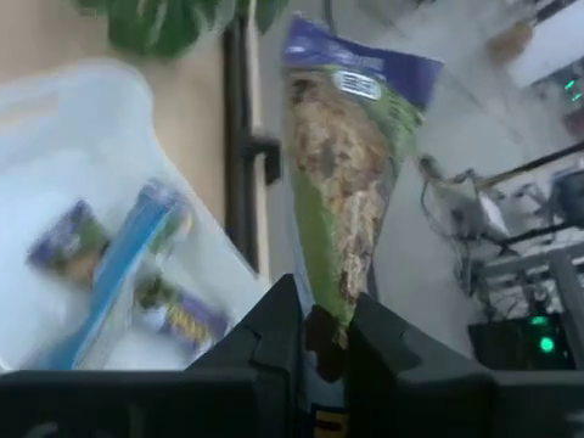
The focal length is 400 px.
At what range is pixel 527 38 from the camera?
4090 mm

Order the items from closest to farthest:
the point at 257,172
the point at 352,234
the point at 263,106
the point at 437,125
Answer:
the point at 352,234, the point at 257,172, the point at 263,106, the point at 437,125

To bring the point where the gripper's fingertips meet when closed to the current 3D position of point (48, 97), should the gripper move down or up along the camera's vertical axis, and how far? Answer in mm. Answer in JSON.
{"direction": "up", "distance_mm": 82}

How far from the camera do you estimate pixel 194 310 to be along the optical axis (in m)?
0.253

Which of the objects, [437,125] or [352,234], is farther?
[437,125]

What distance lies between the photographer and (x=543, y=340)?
231.1 centimetres

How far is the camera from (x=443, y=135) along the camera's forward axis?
3328 millimetres

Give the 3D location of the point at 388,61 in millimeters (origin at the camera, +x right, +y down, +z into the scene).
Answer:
(23, -37, 95)

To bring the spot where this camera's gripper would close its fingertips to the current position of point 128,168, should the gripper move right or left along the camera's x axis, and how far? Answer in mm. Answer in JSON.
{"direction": "left", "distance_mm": 108}

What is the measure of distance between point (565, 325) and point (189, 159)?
260.8 centimetres

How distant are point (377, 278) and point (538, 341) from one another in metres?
1.078

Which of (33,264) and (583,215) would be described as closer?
(33,264)

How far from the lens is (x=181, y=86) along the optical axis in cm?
35.0

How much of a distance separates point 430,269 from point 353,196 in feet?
8.466

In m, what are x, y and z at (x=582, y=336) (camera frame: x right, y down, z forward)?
(1.571, 0.637, 2.196)

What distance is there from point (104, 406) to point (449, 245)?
2.999 m

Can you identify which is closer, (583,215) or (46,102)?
(46,102)

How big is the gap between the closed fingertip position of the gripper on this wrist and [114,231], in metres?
0.174

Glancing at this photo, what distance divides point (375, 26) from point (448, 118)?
3.270 feet

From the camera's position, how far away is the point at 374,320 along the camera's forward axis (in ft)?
0.255

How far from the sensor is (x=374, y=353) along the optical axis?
68 mm

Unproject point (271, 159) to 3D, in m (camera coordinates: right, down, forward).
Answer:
(-0.019, -0.055, 0.369)

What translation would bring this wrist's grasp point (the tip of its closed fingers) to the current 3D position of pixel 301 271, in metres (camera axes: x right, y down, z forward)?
(-0.004, -0.008, -0.026)

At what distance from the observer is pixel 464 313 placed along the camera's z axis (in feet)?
8.588

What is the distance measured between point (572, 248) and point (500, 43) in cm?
270.8

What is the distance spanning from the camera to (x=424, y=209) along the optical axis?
273.6cm

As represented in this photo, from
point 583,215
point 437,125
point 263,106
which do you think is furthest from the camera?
point 437,125
